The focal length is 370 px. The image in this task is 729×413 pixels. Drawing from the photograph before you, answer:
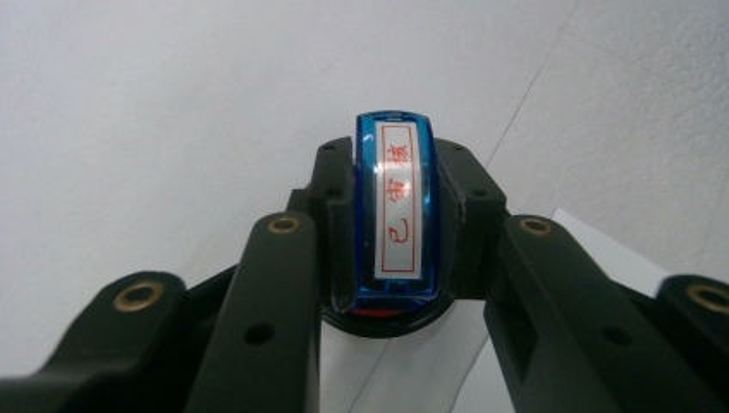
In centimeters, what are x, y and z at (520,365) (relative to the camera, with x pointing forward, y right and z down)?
(7.2, 3.0, 3.1)

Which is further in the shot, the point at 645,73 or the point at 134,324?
the point at 645,73

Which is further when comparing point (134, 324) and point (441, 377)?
point (441, 377)

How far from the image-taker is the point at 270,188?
0.16 meters

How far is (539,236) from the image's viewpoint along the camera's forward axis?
76 mm

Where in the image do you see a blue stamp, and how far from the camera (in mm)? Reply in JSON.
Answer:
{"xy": [396, 214], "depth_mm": 98}

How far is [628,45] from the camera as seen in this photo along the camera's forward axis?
184 mm

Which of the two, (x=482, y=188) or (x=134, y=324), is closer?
(x=134, y=324)

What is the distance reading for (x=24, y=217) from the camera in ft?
0.50

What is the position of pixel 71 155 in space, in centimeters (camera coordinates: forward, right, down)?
(16.1, -12.8, -2.2)

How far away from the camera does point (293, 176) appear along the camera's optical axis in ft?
0.52

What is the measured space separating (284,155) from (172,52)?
0.262 ft

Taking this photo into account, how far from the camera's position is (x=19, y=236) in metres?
0.15

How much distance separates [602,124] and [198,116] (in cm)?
18.4

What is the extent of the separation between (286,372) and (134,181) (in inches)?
5.68

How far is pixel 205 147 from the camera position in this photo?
0.16m

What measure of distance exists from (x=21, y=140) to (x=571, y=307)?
0.22 metres

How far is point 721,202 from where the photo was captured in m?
0.16
